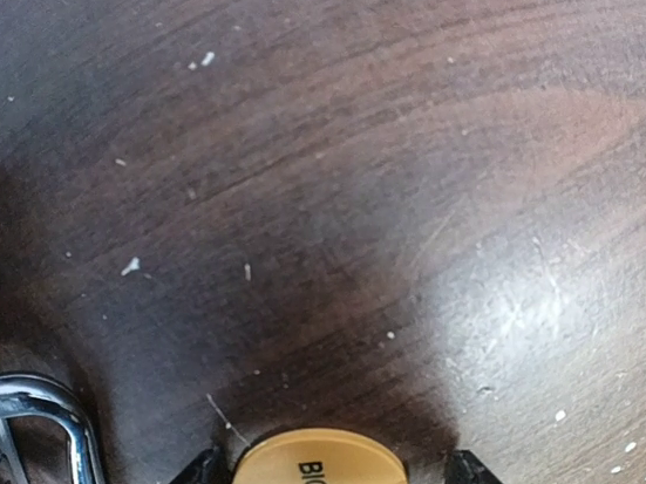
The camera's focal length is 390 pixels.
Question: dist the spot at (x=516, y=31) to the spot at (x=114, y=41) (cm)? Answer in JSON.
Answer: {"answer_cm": 8.9}

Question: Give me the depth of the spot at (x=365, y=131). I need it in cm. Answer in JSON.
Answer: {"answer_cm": 7.7}

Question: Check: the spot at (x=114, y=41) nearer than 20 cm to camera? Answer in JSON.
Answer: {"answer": true}

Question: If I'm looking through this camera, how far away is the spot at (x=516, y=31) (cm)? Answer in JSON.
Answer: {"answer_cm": 7.2}

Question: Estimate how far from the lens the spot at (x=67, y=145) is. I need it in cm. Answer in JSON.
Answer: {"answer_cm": 7.7}

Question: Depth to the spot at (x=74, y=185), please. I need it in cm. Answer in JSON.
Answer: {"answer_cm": 7.9}

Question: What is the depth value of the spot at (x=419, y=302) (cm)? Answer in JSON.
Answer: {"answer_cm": 8.3}

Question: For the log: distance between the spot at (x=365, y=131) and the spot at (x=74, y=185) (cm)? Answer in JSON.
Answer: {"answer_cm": 6.6}

